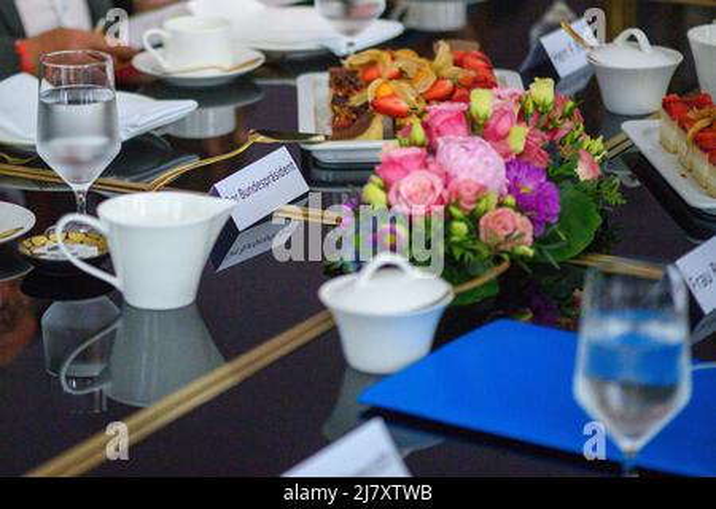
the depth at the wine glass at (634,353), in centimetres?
147.1 centimetres

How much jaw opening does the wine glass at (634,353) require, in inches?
3.0 inches

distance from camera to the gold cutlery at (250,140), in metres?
2.348 metres

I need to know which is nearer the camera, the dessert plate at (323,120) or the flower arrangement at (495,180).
the flower arrangement

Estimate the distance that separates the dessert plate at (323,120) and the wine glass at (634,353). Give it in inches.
39.4 inches

